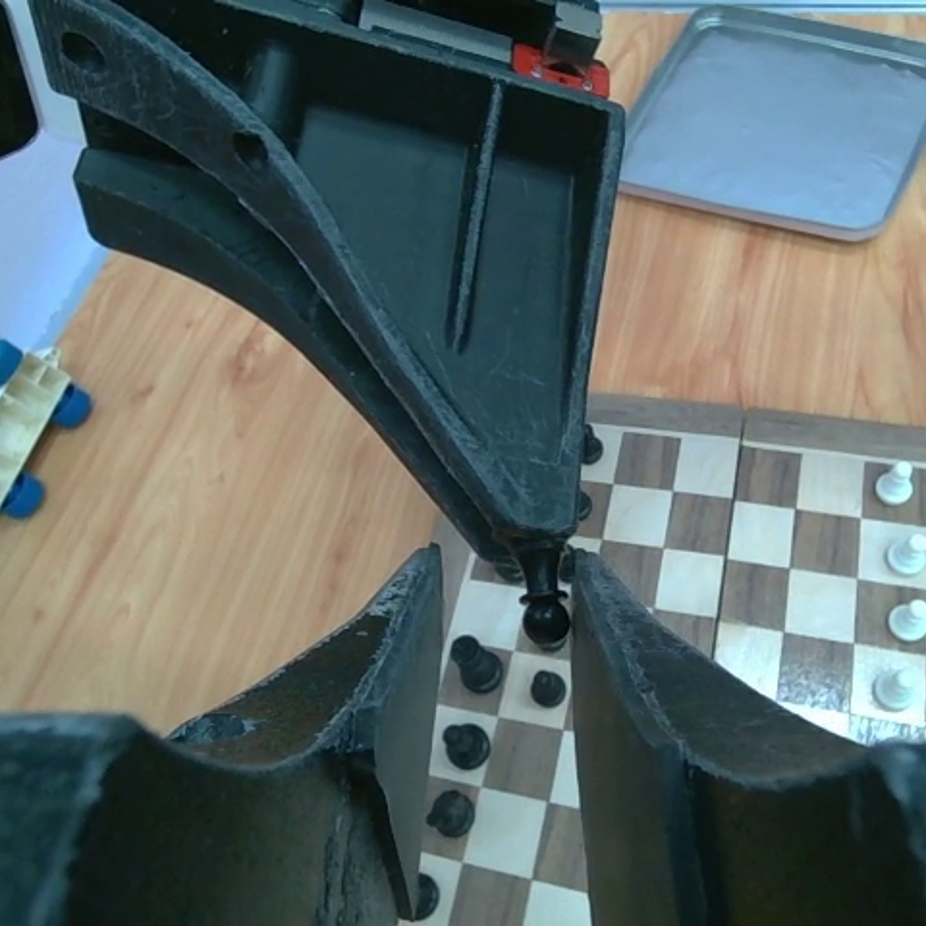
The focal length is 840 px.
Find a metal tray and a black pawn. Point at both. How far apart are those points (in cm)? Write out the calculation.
Metal tray: pixel (786, 114), depth ≈ 55.4 cm
Black pawn: pixel (479, 666), depth ≈ 37.8 cm
Difference in the image plane ≈ 38.1 cm
Depth difference = 55.4 − 37.8 = 17.6 cm
Distance = √(difference in the image plane² + depth difference²) = √(38.1² + 17.6²) = 42.0 cm
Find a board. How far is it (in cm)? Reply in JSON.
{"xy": [741, 525], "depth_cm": 39.6}
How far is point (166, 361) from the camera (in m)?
0.542
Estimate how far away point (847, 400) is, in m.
0.448
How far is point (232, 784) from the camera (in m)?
0.042
